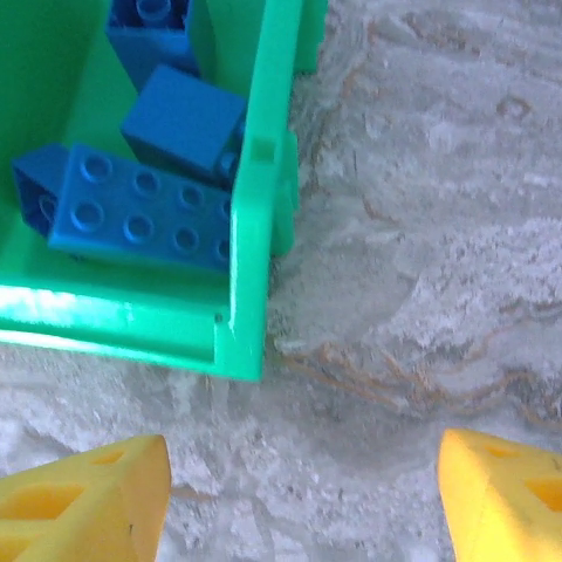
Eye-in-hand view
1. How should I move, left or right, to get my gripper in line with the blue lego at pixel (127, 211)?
left
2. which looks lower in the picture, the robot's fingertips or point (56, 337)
the robot's fingertips
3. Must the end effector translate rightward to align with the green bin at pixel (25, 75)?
no
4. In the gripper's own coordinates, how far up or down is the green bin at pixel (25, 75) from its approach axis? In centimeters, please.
up by 6.9
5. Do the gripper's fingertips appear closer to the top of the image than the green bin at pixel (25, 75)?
no
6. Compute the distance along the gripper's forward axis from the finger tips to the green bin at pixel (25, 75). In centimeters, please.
11.9
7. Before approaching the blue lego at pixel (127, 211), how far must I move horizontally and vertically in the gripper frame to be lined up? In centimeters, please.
left by 5.7 / up by 2.9
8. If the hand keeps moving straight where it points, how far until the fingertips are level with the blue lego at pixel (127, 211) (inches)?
3.0
